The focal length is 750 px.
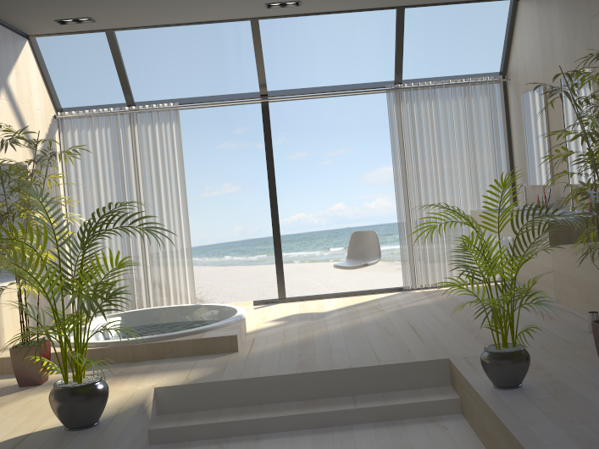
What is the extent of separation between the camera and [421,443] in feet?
13.1

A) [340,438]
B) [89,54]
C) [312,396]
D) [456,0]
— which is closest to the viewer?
[340,438]

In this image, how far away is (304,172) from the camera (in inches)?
704

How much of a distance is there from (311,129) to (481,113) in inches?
414

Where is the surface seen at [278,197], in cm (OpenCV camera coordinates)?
(-50, -64, 1790)

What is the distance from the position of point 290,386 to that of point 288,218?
43.6ft

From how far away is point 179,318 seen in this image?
7029mm

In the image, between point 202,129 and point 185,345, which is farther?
point 202,129

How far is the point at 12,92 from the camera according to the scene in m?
6.46

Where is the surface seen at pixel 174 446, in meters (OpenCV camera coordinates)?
(-0.71, 1.27, 4.40)

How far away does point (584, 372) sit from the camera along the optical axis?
4.07m

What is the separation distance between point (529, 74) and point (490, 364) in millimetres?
3778

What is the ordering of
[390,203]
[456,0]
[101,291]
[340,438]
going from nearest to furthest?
[101,291] → [340,438] → [456,0] → [390,203]

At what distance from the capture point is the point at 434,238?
7.57m

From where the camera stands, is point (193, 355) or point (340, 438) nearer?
point (340, 438)

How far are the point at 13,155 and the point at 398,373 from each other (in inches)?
149

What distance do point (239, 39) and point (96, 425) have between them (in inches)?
578

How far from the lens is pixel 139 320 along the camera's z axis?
702 centimetres

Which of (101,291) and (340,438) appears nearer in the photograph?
(101,291)

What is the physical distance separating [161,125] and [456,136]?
297 cm

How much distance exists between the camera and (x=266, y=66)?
17746mm

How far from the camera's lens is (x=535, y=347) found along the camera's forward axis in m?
4.74

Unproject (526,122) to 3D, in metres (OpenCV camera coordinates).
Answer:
(2.14, -0.96, 6.94)
